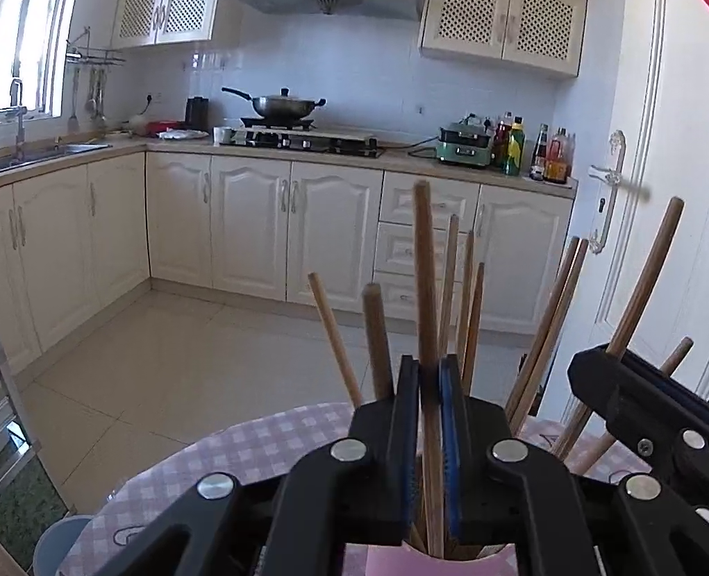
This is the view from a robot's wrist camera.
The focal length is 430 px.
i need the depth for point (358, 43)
Point (358, 43) sits about 1.988 m away.
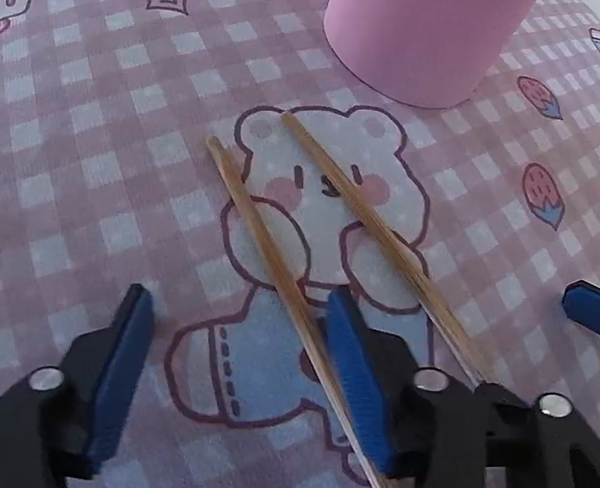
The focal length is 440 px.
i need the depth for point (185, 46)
Point (185, 46) sits about 0.160 m away.
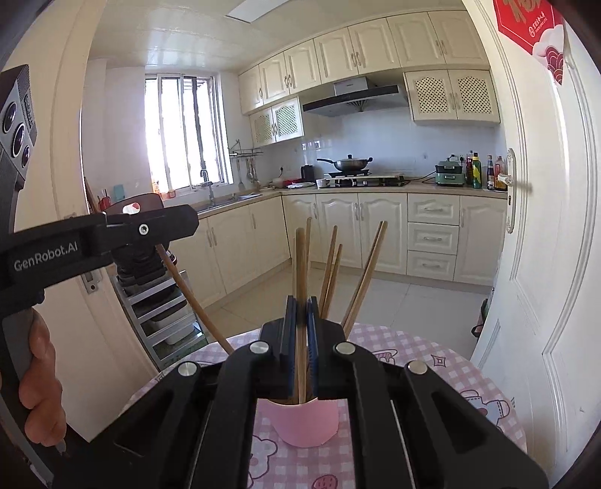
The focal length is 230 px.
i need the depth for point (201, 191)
Point (201, 191) sits about 2.124 m away.
